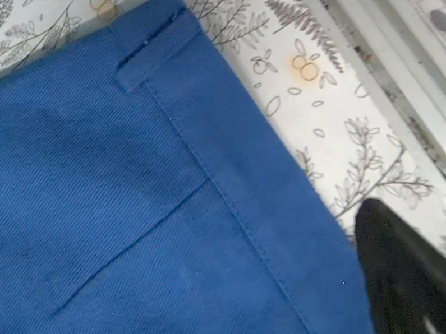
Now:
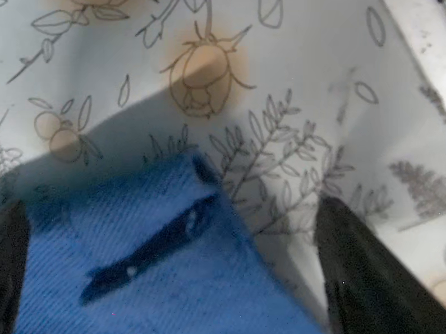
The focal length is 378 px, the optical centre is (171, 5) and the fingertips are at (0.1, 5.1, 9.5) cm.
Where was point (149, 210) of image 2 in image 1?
[154, 12]
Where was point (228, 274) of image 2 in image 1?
[193, 41]
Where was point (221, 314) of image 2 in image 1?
[189, 73]
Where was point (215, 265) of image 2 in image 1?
[187, 34]
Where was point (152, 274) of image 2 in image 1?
[154, 41]
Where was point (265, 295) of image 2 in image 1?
[212, 58]
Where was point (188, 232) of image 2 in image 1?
[173, 18]
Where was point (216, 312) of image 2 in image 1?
[187, 73]
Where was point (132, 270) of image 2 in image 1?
[145, 42]
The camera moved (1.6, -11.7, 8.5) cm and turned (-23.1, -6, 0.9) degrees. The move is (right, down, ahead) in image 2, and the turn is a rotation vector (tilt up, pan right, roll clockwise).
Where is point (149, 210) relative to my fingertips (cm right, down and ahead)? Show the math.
In image 1: (154, 12)
Lens distortion: small
With the camera's turn undone = (154, 12) rotated by (23.1, 6, -0.9) degrees = (193, -148)
Shift in y = -148 - 210 = -358 px
Pixels from centre = -148 - 5 = -153 px
Depth = (focal length * move down - pixels from centre * move ahead) / shift = (378 * (-11.7) - (-153) * 8.5) / (-358) = (-4422.6 - (-1300.5)) / (-358) = -3122.1 / (-358) = 8.7 cm
Right of the camera: about -0.5 cm
Down from the camera: about 4.4 cm
Offset = (right, down, depth) - fingertips = (-0.5, 4.4, 8.7) - (0.1, 5.1, 9.5) = (-0.6, -0.7, -0.8) cm
If I closed now, would that point be between the fingertips? yes
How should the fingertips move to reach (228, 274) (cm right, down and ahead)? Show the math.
In image 1: (193, 41)
Lens distortion: small
With the camera's turn undone = (193, 41) rotated by (23.1, 6, -0.9) degrees = (235, -117)
Shift in y = -117 - 274 = -391 px
Pixels from centre = -117 - 5 = -122 px
Depth = (focal length * move down - pixels from centre * move ahead) / shift = (378 * (-11.7) - (-122) * 8.5) / (-391) = (-4422.6 - (-1037)) / (-391) = -3385.6 / (-391) = 8.7 cm
Right of the camera: about 1.3 cm
Down from the camera: about 5.8 cm
Offset = (right, down, depth) - fingertips = (1.3, 5.8, 8.7) - (0.1, 5.1, 9.5) = (1.2, 0.7, -0.8) cm
If I closed now, would that point be between the fingertips? yes
